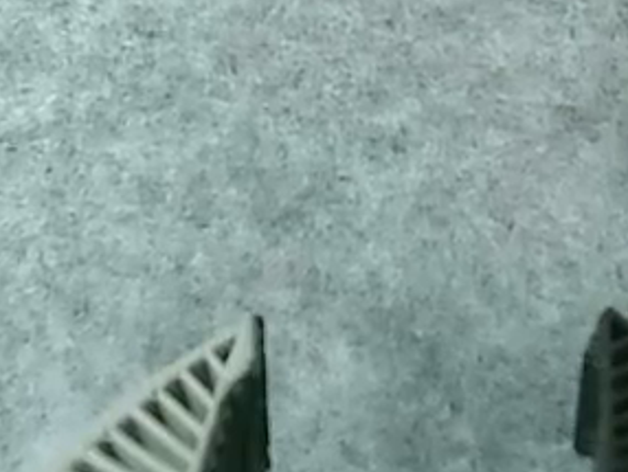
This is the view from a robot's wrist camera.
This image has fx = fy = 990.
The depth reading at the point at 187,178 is 186 millimetres.
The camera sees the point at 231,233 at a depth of 182 millimetres.
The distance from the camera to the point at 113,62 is 195 millimetres.
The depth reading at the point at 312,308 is 177 millimetres.
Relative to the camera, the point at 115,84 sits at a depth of 194 millimetres.
